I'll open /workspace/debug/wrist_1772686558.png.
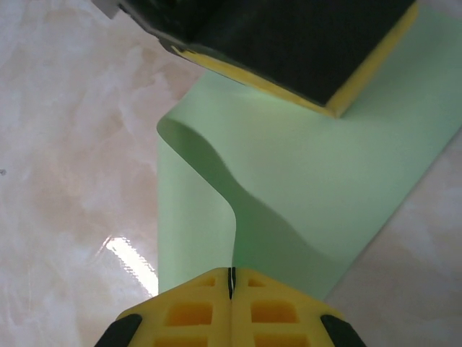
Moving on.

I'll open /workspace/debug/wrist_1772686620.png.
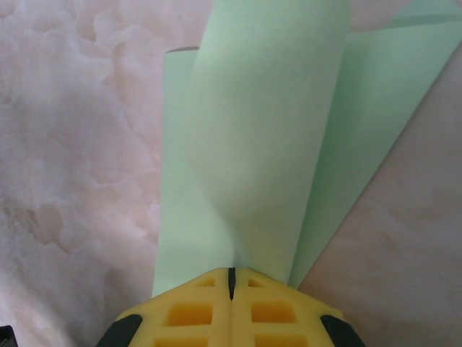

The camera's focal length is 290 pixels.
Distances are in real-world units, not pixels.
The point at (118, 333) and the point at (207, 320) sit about 0.023 m from each other.
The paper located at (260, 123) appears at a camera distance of 0.084 m.
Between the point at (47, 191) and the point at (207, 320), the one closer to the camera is the point at (207, 320).
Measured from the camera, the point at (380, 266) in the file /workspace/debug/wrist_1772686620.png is 0.072 m away.
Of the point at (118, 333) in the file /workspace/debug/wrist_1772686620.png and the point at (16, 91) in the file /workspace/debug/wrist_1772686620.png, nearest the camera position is the point at (118, 333) in the file /workspace/debug/wrist_1772686620.png.
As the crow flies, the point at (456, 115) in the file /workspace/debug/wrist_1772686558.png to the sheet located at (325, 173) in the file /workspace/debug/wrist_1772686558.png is 0.051 m.
